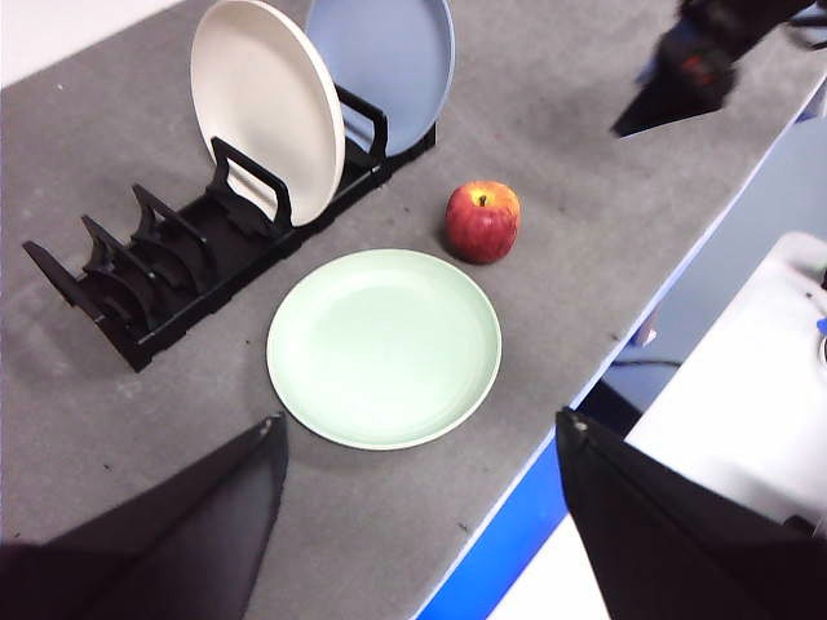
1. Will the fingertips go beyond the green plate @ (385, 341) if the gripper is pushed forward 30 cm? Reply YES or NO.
NO
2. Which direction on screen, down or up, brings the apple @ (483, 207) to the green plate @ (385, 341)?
down
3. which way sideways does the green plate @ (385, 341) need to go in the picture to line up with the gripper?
right
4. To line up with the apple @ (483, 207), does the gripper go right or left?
right
